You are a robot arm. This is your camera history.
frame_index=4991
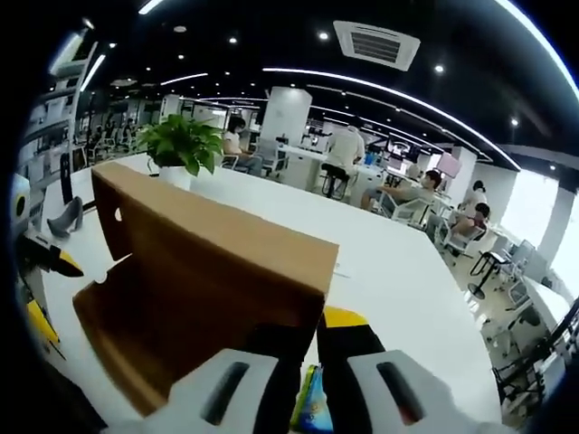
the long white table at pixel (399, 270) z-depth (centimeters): 53.2
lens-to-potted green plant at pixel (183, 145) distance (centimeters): 52.6
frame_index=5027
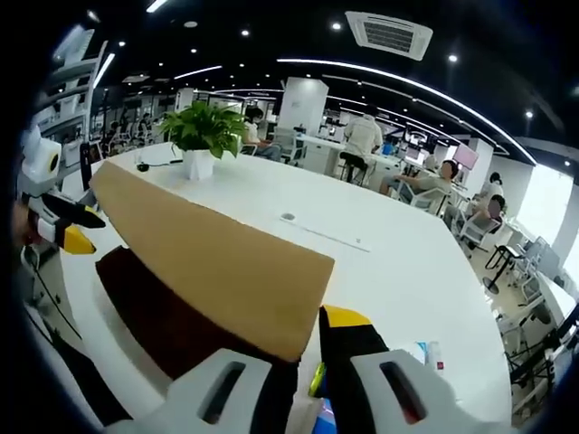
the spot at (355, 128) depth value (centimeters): 232.8
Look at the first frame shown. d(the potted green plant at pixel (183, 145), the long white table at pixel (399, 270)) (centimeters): 82.3
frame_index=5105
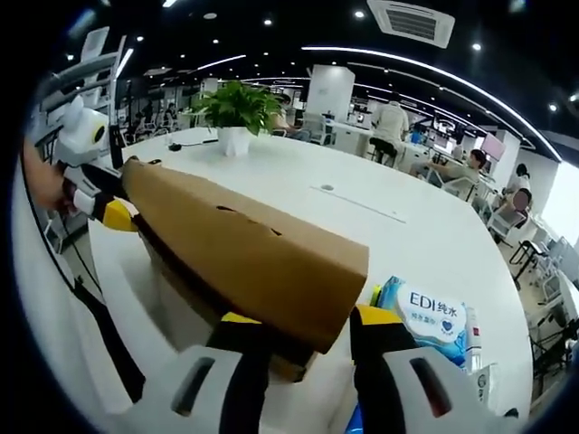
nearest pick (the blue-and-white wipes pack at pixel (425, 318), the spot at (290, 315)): spot at (290, 315)
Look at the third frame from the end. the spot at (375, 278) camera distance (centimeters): 47.6
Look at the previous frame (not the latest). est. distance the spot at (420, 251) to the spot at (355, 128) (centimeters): 227.2
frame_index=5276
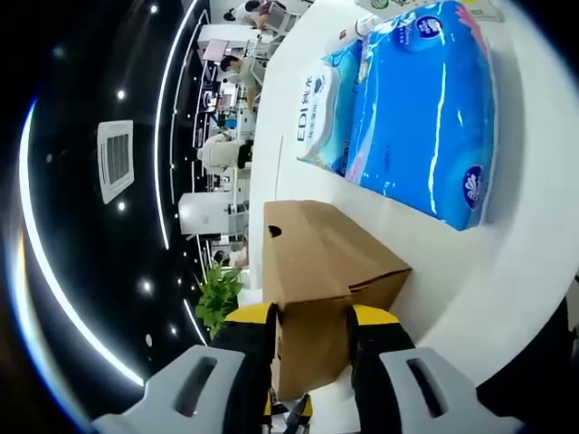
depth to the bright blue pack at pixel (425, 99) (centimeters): 6.5
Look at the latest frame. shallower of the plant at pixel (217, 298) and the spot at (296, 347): spot at (296, 347)
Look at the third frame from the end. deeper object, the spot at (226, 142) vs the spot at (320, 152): spot at (320, 152)
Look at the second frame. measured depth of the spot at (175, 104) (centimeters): 477.4
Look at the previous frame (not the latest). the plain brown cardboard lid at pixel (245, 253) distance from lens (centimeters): 9.1
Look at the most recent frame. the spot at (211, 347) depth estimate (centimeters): 5.8
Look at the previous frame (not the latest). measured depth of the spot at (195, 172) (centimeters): 55.0
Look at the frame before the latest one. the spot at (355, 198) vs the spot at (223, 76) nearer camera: spot at (355, 198)
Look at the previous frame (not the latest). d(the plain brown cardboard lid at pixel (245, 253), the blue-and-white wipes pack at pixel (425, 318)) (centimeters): 19.7
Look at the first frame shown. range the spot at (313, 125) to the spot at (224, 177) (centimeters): 512.1
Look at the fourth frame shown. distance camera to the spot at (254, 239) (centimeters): 96.2
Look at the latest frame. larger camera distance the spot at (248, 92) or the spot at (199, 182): spot at (199, 182)
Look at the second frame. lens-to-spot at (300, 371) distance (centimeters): 19.5
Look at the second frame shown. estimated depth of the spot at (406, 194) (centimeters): 222.1
